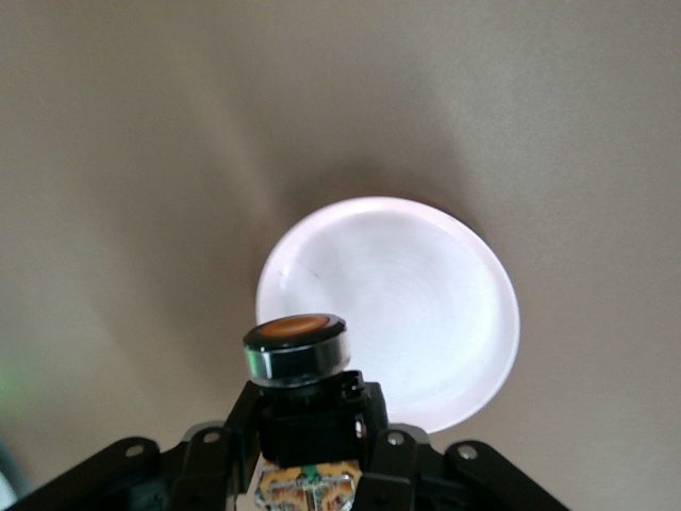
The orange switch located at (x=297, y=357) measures 0.033 m across.
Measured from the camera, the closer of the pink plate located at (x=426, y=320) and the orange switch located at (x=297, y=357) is the orange switch.
